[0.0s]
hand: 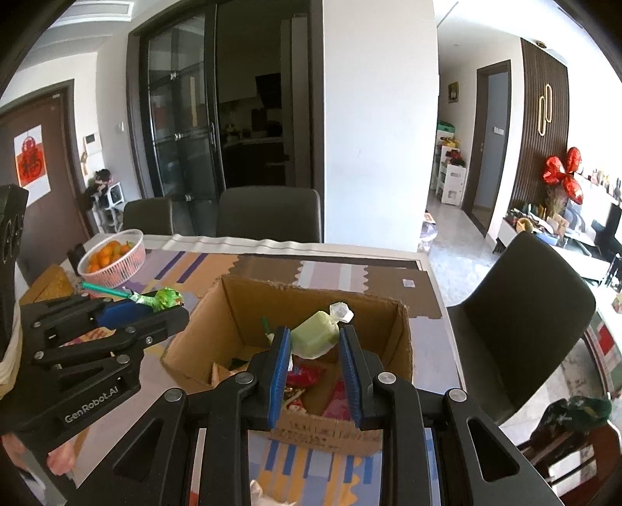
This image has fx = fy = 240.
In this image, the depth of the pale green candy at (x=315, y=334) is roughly 120 mm.
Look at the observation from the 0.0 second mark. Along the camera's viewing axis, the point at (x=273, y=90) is 2730 mm out.
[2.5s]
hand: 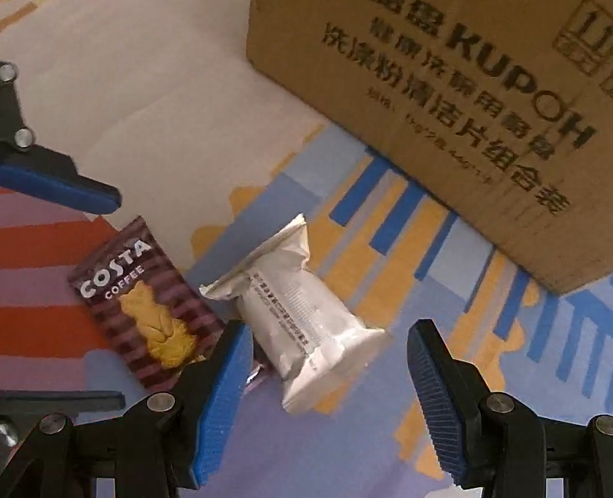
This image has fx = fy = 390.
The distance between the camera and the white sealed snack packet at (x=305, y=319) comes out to 139 mm.
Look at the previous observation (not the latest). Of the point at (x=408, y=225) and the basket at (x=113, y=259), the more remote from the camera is the point at (x=408, y=225).
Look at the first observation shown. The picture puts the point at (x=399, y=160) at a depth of 1158 mm.
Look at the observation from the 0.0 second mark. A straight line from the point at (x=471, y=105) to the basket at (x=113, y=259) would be 3957 mm long.
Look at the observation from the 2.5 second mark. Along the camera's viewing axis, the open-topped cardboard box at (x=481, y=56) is 119 mm out.
